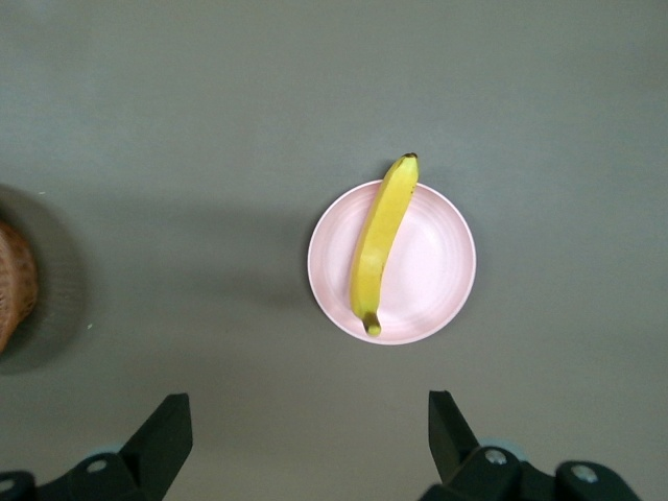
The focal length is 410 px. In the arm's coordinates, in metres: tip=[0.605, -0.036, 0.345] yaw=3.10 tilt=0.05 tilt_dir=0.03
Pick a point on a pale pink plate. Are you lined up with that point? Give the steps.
Pale pink plate: pixel (438, 262)
Spot straight below the gripper: (339, 268)
Gap right in the picture ≈ 0.119 m
Gap up in the picture ≈ 0.007 m
Picture right, in the arm's axes = (cos(yaw), sin(yaw)) = (cos(3.10), sin(3.10)) = (-0.999, 0.042)
Picture up, in the arm's axes = (-sin(yaw), cos(yaw)) = (-0.042, -0.999)
Move = gap right · picture right + gap up · picture up = 0.119 · (-0.999, 0.042) + 0.007 · (-0.042, -0.999) = (-0.119, -0.002) m
New position = tip + move = (0.605, -0.036) + (-0.119, -0.002) = (0.486, -0.038) m
Length of the move = √((-0.119)² + (-0.002)²) = 0.119 m
Lined up (within 0.02 m)? 0.119 ≥ 0.02, so no
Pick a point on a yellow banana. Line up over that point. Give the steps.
Yellow banana: pixel (381, 243)
Spot straight below the gripper: (339, 268)
Gap right in the picture ≈ 0.048 m
Gap up in the picture ≈ 0.035 m
Picture right, in the arm's axes = (cos(yaw), sin(yaw)) = (cos(3.10), sin(3.10)) = (-0.999, 0.042)
Picture up, in the arm's axes = (-sin(yaw), cos(yaw)) = (-0.042, -0.999)
Move = gap right · picture right + gap up · picture up = 0.048 · (-0.999, 0.042) + 0.035 · (-0.042, -0.999) = (-0.049, -0.033) m
New position = tip + move = (0.605, -0.036) + (-0.049, -0.033) = (0.556, -0.069) m
Length of the move = √((-0.049)² + (-0.033)²) = 0.059 m
Lined up before the move (within 0.02 m)? 0.059 ≥ 0.02, so no
